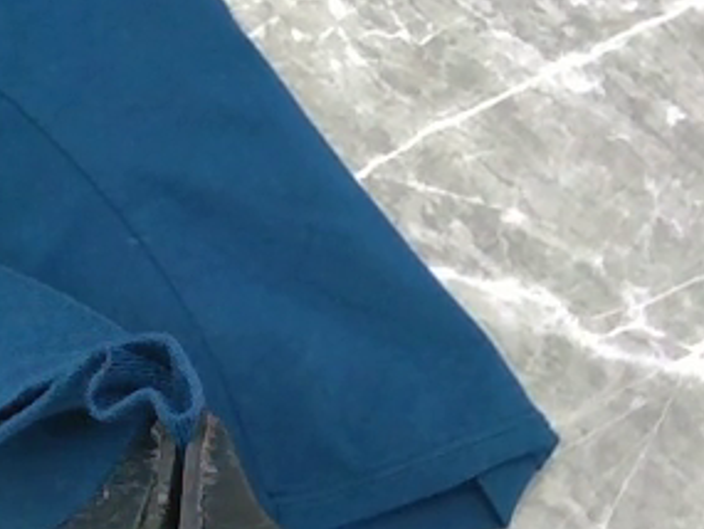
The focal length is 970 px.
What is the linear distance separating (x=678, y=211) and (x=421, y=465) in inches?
5.70

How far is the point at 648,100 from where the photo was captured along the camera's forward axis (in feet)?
1.288

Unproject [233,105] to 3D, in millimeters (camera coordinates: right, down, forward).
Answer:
(-42, -55, 337)

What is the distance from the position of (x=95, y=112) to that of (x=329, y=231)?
89 millimetres

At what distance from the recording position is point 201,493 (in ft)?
0.348

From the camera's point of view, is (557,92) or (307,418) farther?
(557,92)

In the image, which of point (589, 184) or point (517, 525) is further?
point (589, 184)

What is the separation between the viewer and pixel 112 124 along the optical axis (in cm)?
32.4

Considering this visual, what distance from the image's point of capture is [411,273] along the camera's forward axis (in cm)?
33.9

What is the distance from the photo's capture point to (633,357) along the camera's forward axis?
1.216ft

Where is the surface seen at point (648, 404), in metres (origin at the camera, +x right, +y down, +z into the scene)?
(0.107, 0.051, 0.369)

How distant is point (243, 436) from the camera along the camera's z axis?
31.7 cm

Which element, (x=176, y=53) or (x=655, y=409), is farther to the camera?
(x=655, y=409)

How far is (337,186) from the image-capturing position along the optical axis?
340mm

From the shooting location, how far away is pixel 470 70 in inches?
14.74

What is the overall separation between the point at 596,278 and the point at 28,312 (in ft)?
0.714

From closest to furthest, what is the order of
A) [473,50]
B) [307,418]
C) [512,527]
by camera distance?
[307,418], [512,527], [473,50]

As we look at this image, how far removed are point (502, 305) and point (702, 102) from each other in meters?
0.118

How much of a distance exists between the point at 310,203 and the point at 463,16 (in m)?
0.100

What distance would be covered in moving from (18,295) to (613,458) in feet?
0.734

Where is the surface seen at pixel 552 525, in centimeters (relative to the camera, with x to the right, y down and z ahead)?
(7.0, 9.2, 35.0)

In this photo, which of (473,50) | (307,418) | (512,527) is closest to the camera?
(307,418)

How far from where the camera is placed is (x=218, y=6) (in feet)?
1.124
